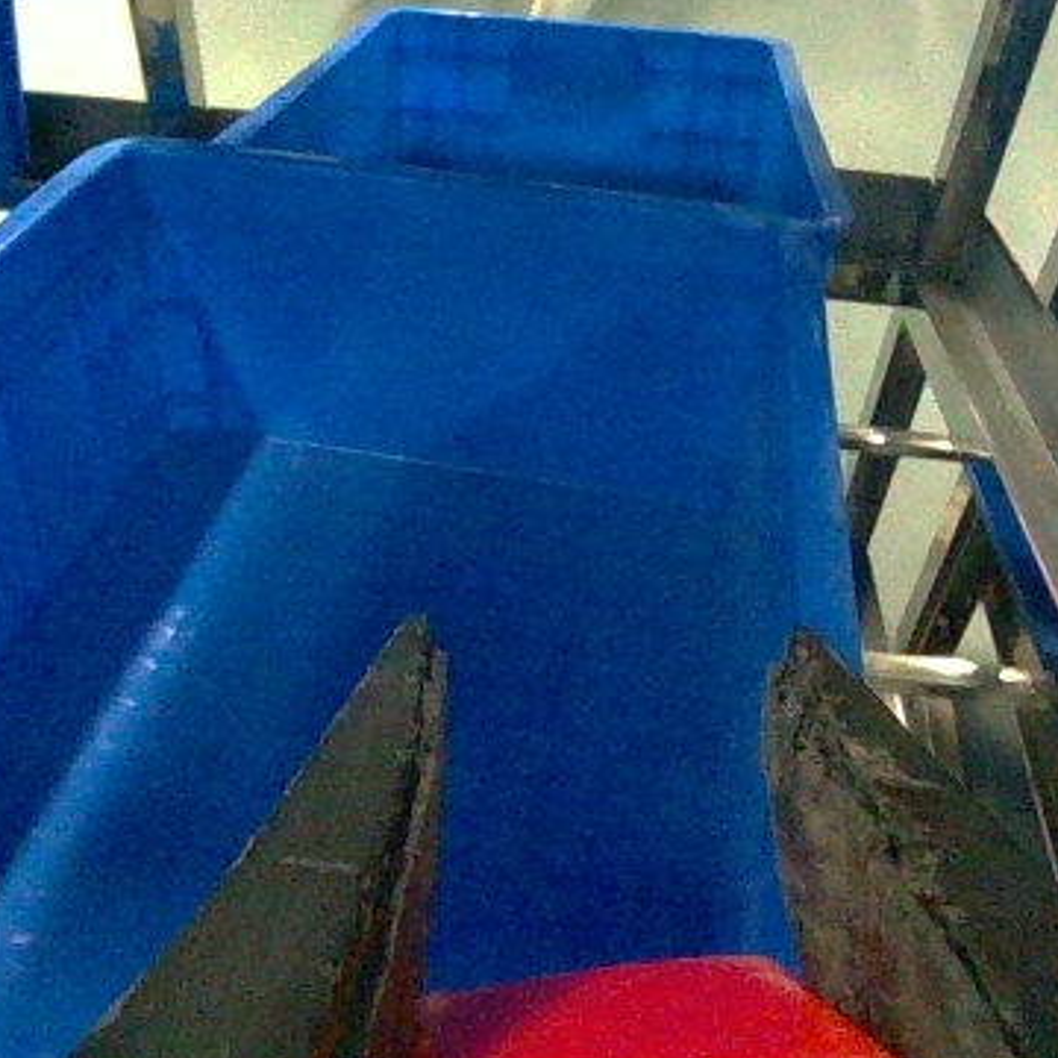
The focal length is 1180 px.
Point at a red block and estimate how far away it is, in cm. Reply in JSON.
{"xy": [639, 1021], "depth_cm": 7.2}
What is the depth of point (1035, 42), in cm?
86.3
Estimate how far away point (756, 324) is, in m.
0.537
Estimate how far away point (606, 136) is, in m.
0.969
